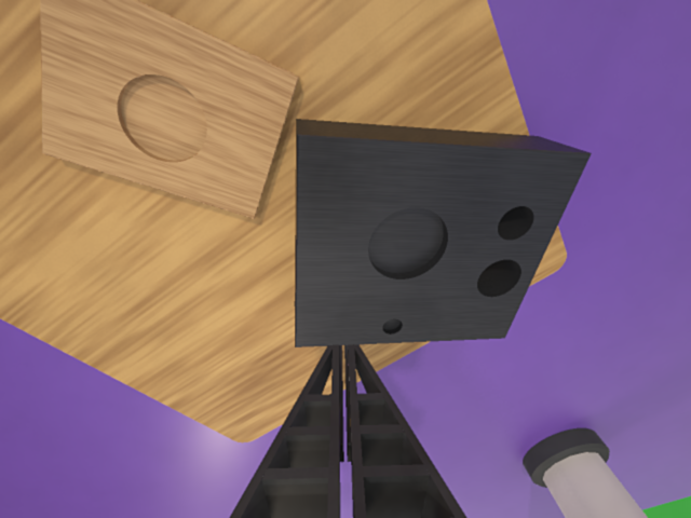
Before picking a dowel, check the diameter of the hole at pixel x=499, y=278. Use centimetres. 2.5 centimetres
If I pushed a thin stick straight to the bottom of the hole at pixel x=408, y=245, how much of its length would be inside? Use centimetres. 0.6 centimetres
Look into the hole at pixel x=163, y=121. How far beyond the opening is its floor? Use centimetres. 0.4 centimetres
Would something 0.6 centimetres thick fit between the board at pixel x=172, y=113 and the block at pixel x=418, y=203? No
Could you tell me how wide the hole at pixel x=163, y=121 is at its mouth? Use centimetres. 3.5 centimetres
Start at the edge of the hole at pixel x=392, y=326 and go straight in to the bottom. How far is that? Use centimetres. 0.4 centimetres
